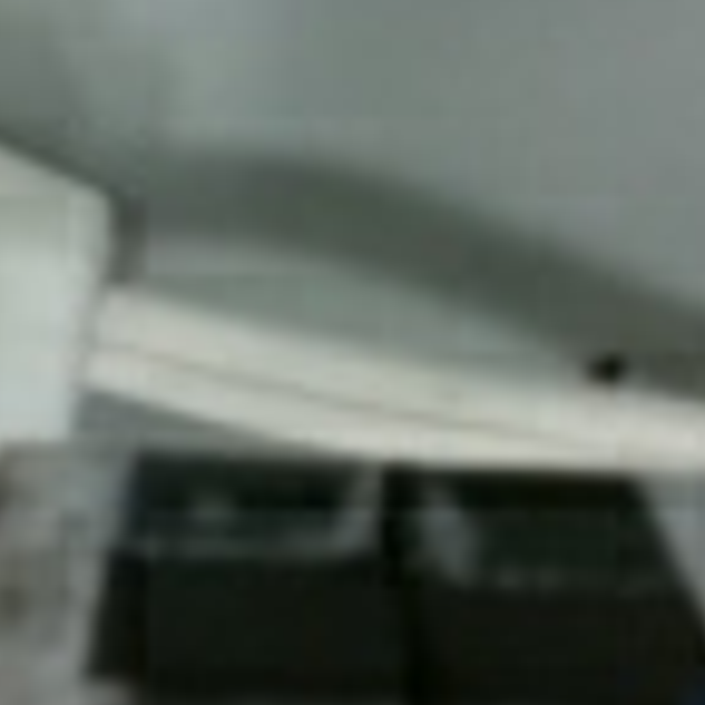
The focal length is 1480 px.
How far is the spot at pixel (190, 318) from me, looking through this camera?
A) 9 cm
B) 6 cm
A) 9 cm
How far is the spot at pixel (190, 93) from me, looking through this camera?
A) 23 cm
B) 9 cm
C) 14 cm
B) 9 cm
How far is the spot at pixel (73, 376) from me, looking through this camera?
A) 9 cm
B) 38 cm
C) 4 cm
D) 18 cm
A) 9 cm
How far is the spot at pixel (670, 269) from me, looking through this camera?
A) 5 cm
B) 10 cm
B) 10 cm
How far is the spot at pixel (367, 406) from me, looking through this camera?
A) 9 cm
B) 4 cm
A) 9 cm
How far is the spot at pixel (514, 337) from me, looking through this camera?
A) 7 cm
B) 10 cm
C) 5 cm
B) 10 cm
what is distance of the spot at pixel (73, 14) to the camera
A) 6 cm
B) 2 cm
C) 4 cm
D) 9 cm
D) 9 cm
